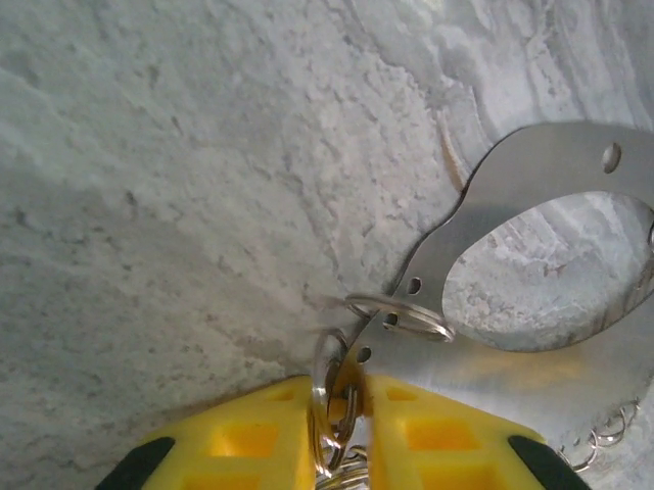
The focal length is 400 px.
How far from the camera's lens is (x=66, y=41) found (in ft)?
0.17

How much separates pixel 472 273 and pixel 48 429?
9.6 cm

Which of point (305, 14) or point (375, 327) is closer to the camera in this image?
point (305, 14)

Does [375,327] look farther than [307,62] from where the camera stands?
Yes

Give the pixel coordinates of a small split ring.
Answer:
(329,352)

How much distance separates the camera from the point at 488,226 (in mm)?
103

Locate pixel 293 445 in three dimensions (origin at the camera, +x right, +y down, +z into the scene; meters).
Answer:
(-0.006, 0.032, 0.063)

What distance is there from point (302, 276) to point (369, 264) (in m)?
0.02

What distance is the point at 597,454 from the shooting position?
20.9cm

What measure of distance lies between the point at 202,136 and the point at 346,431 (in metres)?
0.07

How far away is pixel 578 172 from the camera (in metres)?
0.11

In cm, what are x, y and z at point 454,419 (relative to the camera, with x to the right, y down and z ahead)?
(2.1, 3.0, 7.0)

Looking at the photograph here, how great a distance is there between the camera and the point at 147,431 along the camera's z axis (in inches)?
2.94

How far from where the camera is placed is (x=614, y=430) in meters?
0.21

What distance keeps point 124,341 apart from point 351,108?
0.185 ft

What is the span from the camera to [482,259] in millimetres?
106

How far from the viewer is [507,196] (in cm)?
10.2
